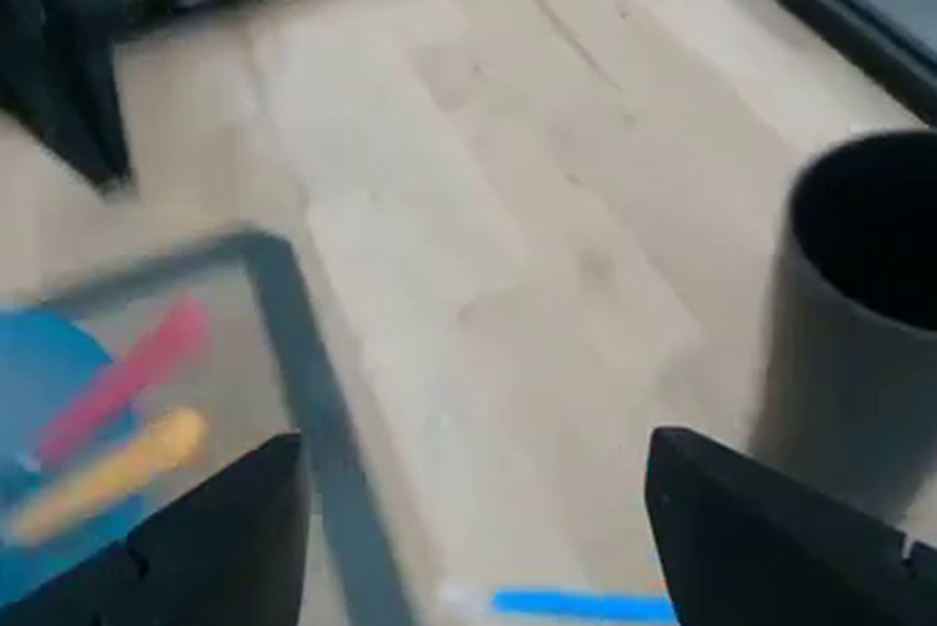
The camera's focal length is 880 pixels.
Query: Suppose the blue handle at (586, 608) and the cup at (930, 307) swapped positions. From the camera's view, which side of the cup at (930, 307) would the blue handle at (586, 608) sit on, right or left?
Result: right
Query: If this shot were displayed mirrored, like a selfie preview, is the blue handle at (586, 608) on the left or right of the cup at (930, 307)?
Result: right
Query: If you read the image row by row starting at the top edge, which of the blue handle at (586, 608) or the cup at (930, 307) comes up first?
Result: the cup
